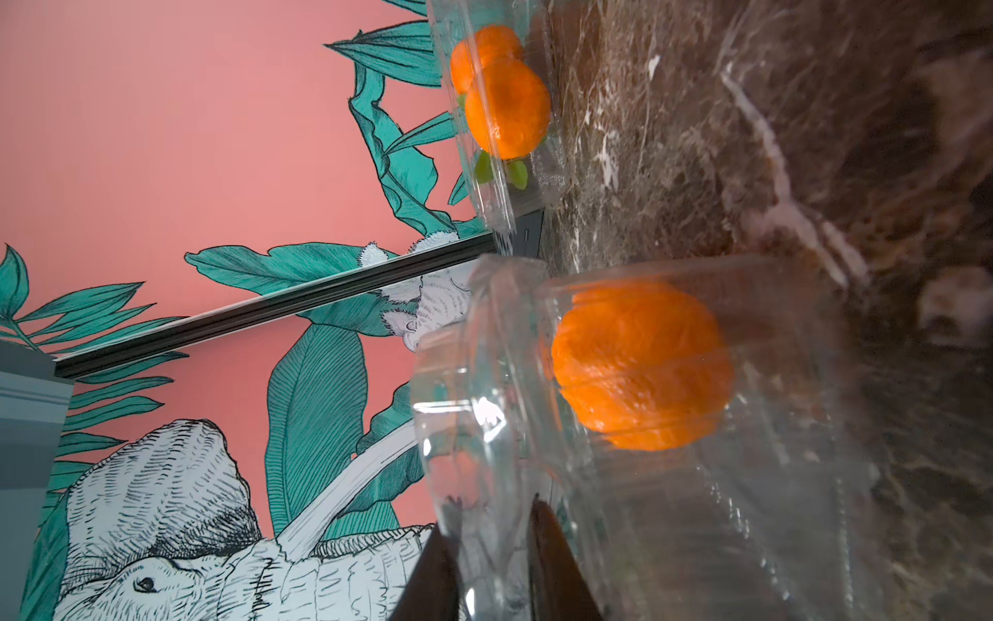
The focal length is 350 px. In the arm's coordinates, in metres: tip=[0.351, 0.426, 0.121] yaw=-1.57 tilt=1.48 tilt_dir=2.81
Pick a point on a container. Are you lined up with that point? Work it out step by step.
Container: pixel (512, 182)
Where the gripper would land if lowered straight down: (873, 413)
Gap right in the picture: about -0.119 m
Gap up in the picture: about -0.185 m, ignoring height (the point only appears above the landing spot because of the viewpoint)
Picture right, in the arm's axes = (cos(yaw), sin(yaw)) = (cos(-1.57), sin(-1.57)) = (0.001, -1.000)
Picture up, in the arm's axes = (-sin(yaw), cos(yaw)) = (1.000, 0.001)
Move = gap right * picture right + gap up * picture up = -0.119 * (0.001, -1.000) + (-0.185) * (1.000, 0.001) = (-0.185, 0.119) m
Goal = tip + move = (0.351, 0.426) + (-0.185, 0.119) = (0.166, 0.545) m
Length of the move = sqrt((-0.185)^2 + 0.119^2) = 0.220 m
Lined up (within 0.02 m)? 0.220 >= 0.02, so no
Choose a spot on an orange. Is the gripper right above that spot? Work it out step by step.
Orange: pixel (515, 91)
Where the gripper would land if lowered straight down: (873, 413)
Gap right in the picture: about -0.172 m
Gap up in the picture: about -0.173 m, ignoring height (the point only appears above the landing spot because of the viewpoint)
Picture right, in the arm's axes = (cos(yaw), sin(yaw)) = (cos(-1.57), sin(-1.57)) = (0.001, -1.000)
Picture up, in the arm's axes = (-sin(yaw), cos(yaw)) = (1.000, 0.001)
Move = gap right * picture right + gap up * picture up = -0.172 * (0.001, -1.000) + (-0.173) * (1.000, 0.001) = (-0.173, 0.172) m
Goal = tip + move = (0.351, 0.426) + (-0.173, 0.172) = (0.178, 0.598) m
Length of the move = sqrt((-0.173)^2 + 0.172^2) = 0.244 m
Lined up (within 0.02 m)? 0.244 >= 0.02, so no
